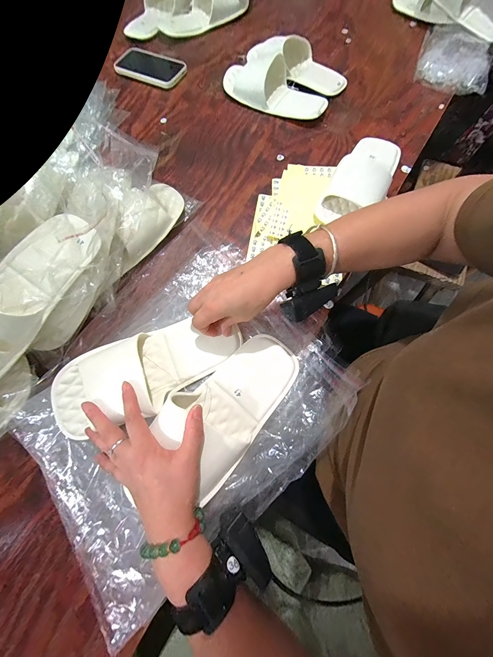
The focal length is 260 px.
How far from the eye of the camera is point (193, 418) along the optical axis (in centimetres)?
29.0

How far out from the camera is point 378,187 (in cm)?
42.3

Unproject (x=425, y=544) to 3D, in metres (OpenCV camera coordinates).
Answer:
(0.112, 0.135, 0.167)

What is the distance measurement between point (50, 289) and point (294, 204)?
403mm

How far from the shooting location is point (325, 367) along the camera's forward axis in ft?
1.15

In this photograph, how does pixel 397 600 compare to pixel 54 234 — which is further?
pixel 54 234

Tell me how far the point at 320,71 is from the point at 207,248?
1.690ft

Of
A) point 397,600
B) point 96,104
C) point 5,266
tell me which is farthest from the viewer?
point 96,104

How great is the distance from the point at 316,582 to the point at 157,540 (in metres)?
0.45

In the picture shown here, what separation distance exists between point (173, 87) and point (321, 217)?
488mm

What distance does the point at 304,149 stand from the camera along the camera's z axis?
0.51m

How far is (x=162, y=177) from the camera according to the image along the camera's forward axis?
0.48 m

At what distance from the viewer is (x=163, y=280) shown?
0.41 meters

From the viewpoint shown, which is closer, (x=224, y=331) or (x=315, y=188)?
(x=224, y=331)

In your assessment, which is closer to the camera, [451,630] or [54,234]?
[451,630]

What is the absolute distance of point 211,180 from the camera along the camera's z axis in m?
0.48

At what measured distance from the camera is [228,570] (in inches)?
10.14

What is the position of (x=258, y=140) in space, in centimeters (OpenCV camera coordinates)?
(2.4, -38.2, 50.9)

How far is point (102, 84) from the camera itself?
0.54m

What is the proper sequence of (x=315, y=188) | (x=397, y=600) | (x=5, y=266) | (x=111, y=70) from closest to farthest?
1. (x=397, y=600)
2. (x=5, y=266)
3. (x=315, y=188)
4. (x=111, y=70)

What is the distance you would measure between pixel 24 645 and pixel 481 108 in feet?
4.32

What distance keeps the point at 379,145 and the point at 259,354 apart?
0.46 meters

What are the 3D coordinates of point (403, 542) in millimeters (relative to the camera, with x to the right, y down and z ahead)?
(105, 143, 179)
